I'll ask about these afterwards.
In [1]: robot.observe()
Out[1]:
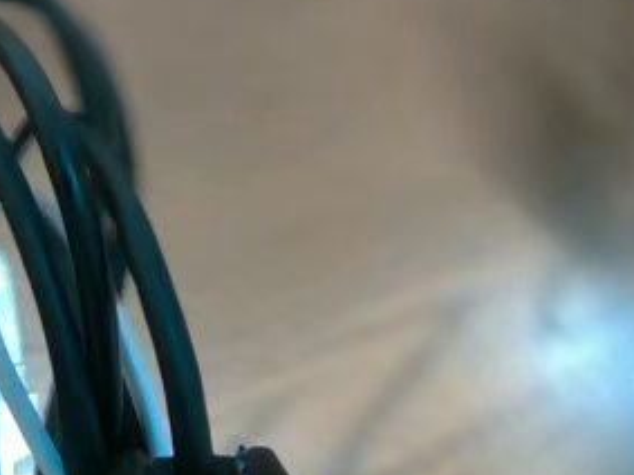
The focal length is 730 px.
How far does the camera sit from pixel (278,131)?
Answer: 28.3cm
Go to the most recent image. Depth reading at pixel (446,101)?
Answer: 33.9cm
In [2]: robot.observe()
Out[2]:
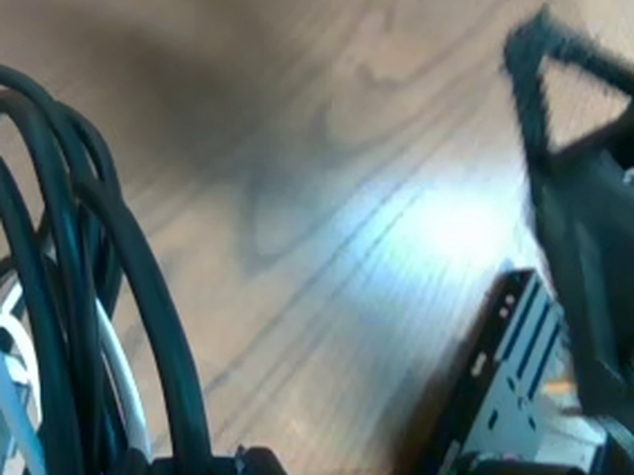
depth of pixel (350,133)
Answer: 46.5cm
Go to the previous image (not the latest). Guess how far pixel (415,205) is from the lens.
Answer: 32.9cm
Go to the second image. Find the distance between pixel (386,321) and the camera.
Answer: 46.2cm
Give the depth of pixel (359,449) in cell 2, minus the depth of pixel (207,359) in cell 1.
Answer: 15.9cm
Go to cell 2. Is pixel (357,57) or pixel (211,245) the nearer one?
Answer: Pixel (211,245)
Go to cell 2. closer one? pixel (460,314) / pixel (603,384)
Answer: Pixel (603,384)
